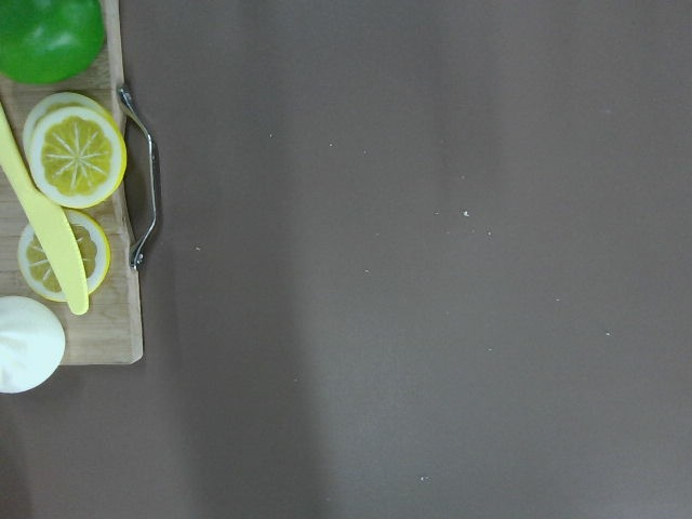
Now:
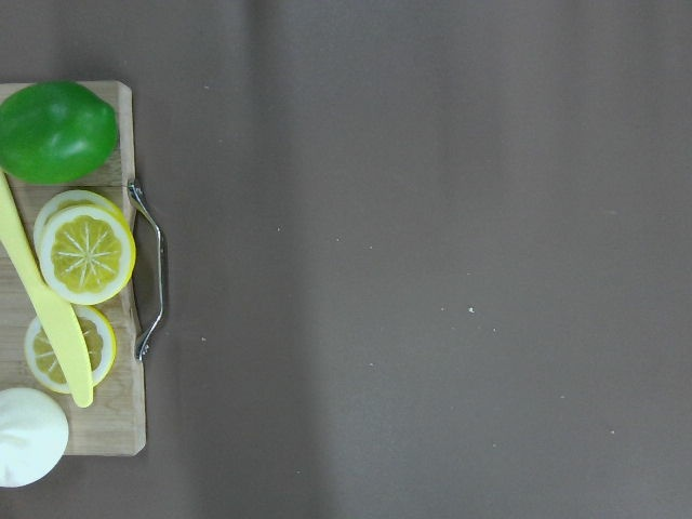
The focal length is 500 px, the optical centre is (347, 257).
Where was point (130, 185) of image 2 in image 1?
[119, 89]
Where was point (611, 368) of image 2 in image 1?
[606, 269]
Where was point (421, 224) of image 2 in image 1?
[415, 126]
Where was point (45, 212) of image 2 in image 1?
[34, 115]
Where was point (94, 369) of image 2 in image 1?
[89, 276]
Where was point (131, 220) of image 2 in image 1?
[121, 125]
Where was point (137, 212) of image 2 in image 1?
[128, 118]
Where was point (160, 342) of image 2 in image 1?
[154, 253]
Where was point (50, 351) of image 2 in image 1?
[43, 260]
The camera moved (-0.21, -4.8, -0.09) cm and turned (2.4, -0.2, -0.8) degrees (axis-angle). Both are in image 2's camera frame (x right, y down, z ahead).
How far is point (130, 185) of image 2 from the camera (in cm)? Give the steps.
Match in image 1: (119, 89)
Lens distortion: small
Without the rotation = (119, 89) rotated by (-2.4, 0.2, 0.8) degrees = (126, 109)
Shift in y = 109 - 185 = -76 px
Pixels from centre = 109 - 257 = -148 px
Depth = (focal length * move down - pixels from centre * move ahead) / shift = (500 * (-4.8) - (-148) * (-0.09)) / (-76) = (-2400 - 13.32) / (-76) = -2413.32 / (-76) = 31.8 cm
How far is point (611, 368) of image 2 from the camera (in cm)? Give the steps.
Match in image 1: (606, 269)
Lens distortion: small
Without the rotation = (606, 269) rotated by (-2.4, 0.2, 0.8) degrees = (608, 294)
Shift in y = 294 - 368 = -74 px
Pixels from centre = 294 - 257 = 37 px
Depth = (focal length * move down - pixels from centre * move ahead) / shift = (500 * (-4.8) - 37 * (-0.09)) / (-74) = (-2400 - (-3.33)) / (-74) = -2396.67 / (-74) = 32.4 cm
